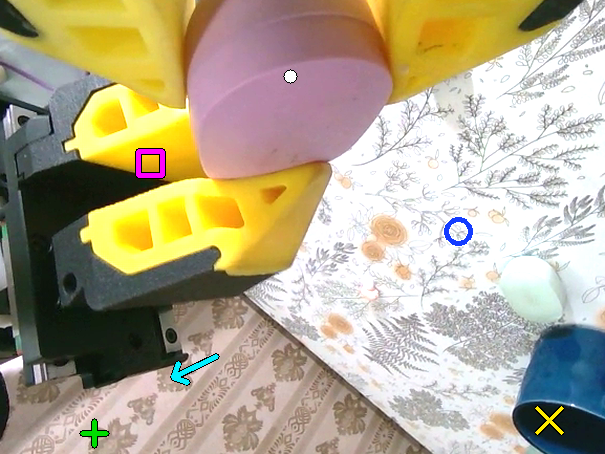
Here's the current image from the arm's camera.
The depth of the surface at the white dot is seven centimetres.
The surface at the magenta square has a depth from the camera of twelve centimetres.
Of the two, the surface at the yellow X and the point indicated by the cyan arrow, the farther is the point indicated by the cyan arrow.
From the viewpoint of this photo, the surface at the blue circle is thirty-seven centimetres away.
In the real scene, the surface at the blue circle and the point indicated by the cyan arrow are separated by fifty-one centimetres, point to point.
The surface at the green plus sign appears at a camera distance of fifty-eight centimetres.
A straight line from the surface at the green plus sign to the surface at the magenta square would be sixty-one centimetres long.
